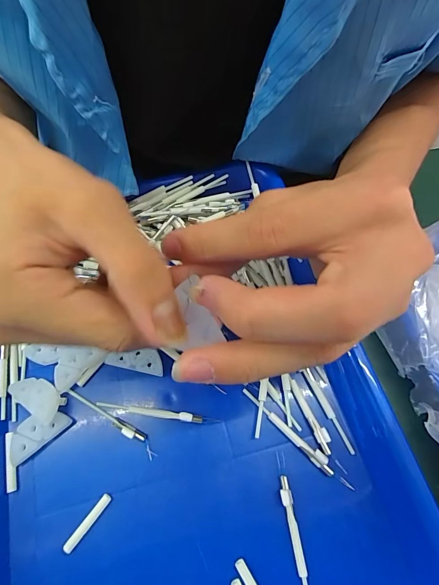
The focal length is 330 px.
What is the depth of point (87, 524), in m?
0.19
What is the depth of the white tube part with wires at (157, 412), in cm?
21.0
